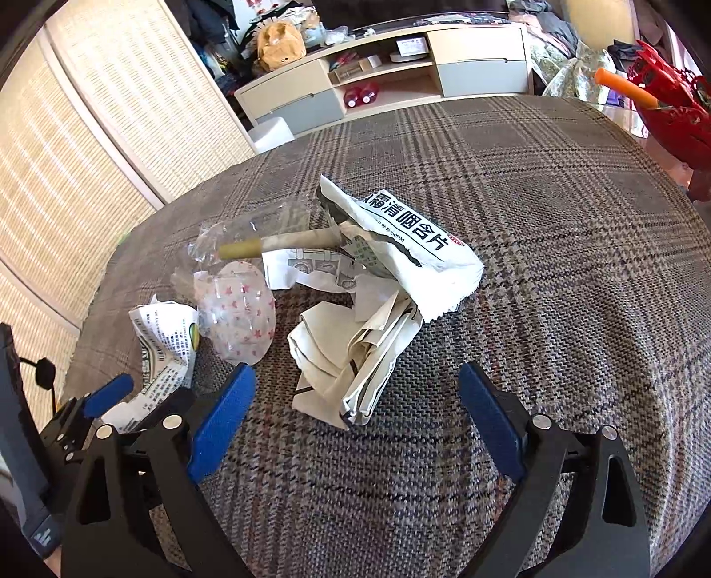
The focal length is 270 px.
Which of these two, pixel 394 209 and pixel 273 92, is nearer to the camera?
pixel 394 209

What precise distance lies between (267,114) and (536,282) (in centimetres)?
148.8

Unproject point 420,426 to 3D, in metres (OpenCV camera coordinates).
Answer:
(0.030, 0.060, 0.110)

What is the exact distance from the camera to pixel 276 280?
0.147 metres

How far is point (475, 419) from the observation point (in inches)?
3.44

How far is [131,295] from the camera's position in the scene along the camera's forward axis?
0.975 feet

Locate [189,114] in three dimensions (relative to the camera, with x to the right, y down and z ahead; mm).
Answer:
(-534, -575, 623)

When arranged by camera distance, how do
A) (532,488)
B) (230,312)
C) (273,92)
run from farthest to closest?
(273,92) > (230,312) > (532,488)

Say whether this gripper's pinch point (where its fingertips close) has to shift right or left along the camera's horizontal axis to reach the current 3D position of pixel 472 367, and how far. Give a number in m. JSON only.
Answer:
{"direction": "right", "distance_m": 0.045}

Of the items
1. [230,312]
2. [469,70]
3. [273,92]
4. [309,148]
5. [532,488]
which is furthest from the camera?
[273,92]

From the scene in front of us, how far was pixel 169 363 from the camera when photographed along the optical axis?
14.9 cm

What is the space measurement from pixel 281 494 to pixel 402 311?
0.366 feet

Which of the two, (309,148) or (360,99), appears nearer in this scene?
(309,148)

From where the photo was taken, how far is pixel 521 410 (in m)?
0.070

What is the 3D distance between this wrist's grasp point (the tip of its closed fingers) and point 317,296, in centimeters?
6.0

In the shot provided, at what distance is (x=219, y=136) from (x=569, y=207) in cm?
101.1

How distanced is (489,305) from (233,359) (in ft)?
0.521

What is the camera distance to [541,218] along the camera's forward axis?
14.5 cm

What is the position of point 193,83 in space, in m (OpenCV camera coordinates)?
(-0.547, -0.706, 0.597)

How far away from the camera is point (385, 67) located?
988 millimetres

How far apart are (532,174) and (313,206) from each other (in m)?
0.188

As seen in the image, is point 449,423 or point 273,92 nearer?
point 449,423

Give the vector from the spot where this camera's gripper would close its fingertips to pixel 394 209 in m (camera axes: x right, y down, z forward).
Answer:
(0.020, -0.081, 0.013)

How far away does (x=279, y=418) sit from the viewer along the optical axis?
135 mm

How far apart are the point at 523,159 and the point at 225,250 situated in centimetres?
24.5

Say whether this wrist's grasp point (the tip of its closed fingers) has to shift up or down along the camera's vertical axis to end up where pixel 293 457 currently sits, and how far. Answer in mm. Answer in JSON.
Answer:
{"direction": "down", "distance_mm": 48}

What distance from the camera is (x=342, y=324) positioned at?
13.3cm
